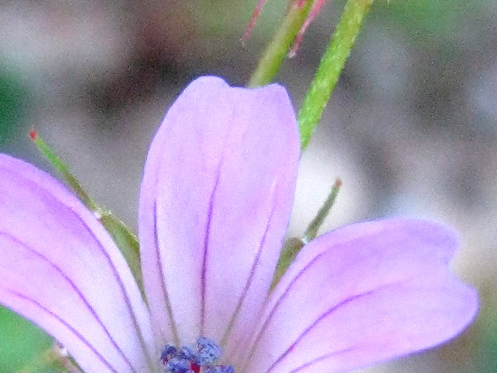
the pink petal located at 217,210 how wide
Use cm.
0.6 cm
